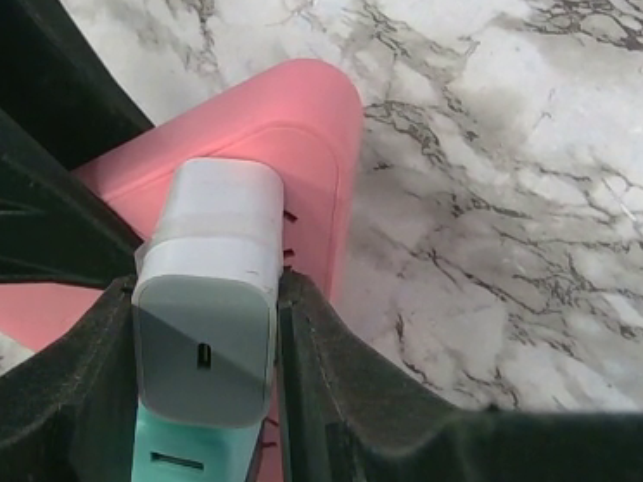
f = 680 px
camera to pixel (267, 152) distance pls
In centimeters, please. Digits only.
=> 15.2
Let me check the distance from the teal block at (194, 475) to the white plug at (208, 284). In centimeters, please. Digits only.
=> 5.3
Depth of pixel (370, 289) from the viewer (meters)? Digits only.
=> 0.272
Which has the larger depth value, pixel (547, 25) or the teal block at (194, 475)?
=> pixel (547, 25)
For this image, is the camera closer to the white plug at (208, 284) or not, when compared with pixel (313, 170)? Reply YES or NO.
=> YES
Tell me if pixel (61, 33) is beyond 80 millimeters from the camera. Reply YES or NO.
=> YES
